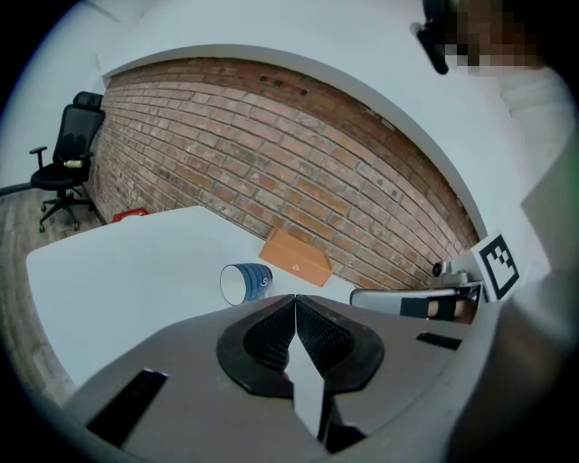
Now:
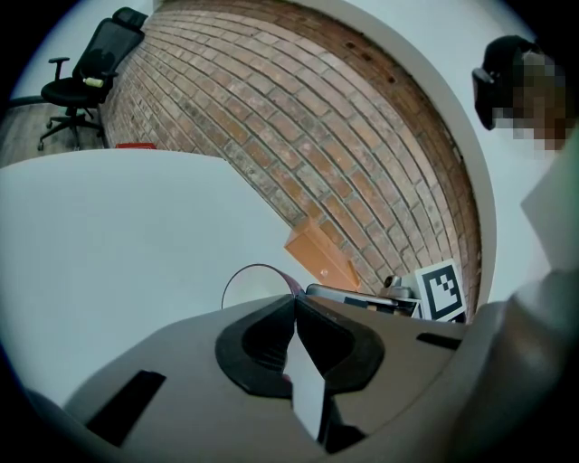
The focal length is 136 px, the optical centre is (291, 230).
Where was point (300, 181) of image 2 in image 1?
[260, 203]
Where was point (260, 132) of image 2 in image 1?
[219, 177]
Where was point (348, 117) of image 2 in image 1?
[278, 140]
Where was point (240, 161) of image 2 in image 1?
[212, 203]
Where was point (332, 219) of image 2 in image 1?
[295, 223]
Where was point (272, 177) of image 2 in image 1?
[239, 207]
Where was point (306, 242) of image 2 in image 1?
[274, 248]
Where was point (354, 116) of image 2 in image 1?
[283, 138]
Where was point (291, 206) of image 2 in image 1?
[261, 224]
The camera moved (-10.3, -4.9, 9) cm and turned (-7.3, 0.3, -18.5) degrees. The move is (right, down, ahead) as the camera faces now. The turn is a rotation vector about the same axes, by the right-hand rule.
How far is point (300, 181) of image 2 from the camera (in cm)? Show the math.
Same point in image 1: (260, 203)
Lens distortion: small
Corrected for the turn = (260, 203) rotated by (7.3, -0.3, 18.5) degrees = (271, 176)
Parallax in x = 271 − 300 = -29 px
Pixels from centre = 271 − 291 = -20 px
Depth = (focal length × move right − pixels from centre × move ahead) ÷ parallax = (136 × (-10.3) − (-20) × 9) ÷ (-29) = (-1400.8 − (-180)) ÷ (-29) = -1220.8 ÷ (-29) = 42.1 cm
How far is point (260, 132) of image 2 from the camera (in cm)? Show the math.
Same point in image 1: (219, 177)
Lens distortion: too large to triangulate
Depth by eye ≈ 37.5 cm
